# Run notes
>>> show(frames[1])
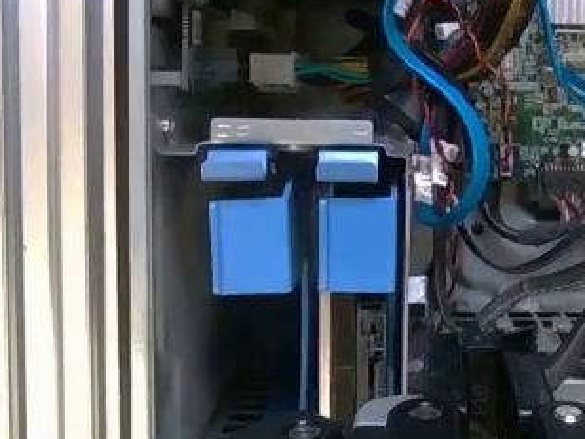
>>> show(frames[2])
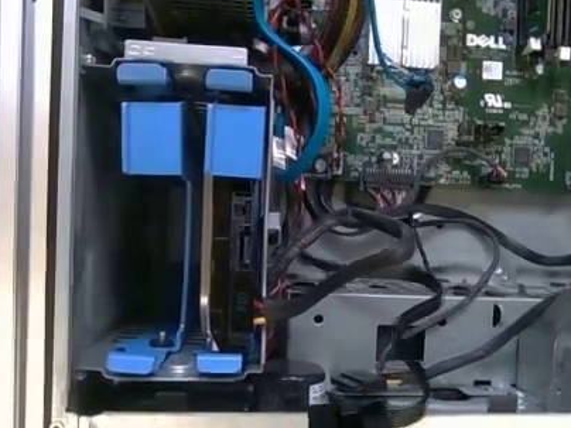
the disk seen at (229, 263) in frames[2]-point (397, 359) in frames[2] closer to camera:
the disk seen at (229, 263) in frames[2]
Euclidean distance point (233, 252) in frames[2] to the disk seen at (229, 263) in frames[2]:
0.2 inches
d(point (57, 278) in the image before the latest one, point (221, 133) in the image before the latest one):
8.1 inches
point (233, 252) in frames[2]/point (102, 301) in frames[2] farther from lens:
point (102, 301) in frames[2]
